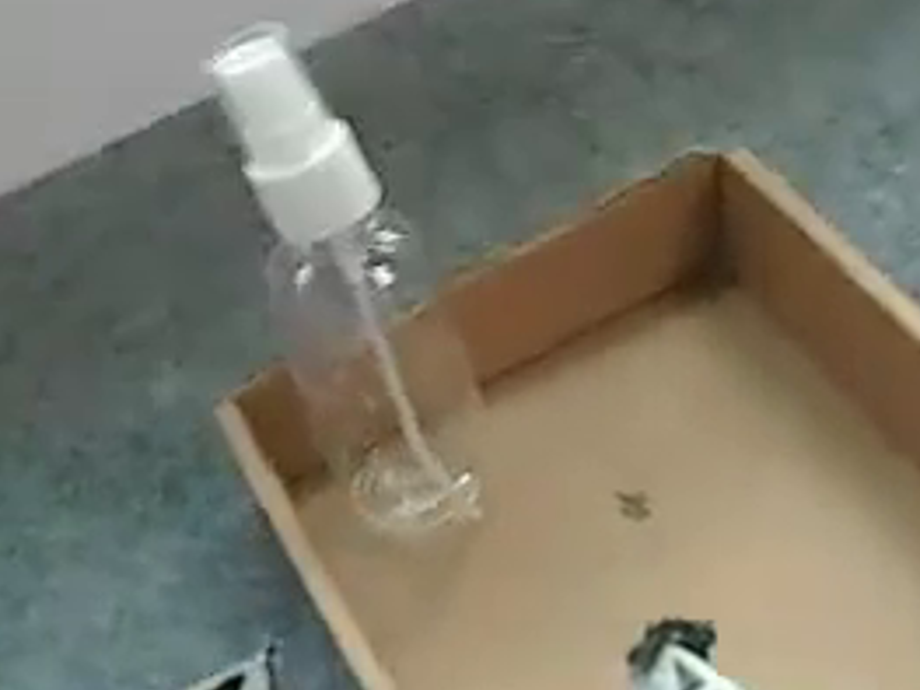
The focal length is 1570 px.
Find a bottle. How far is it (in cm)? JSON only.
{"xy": [376, 355], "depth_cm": 35.3}
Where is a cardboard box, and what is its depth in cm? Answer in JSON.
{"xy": [732, 436], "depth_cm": 39.4}
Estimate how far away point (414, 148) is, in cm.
48.1
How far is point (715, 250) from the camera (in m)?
0.425
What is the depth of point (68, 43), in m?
0.504
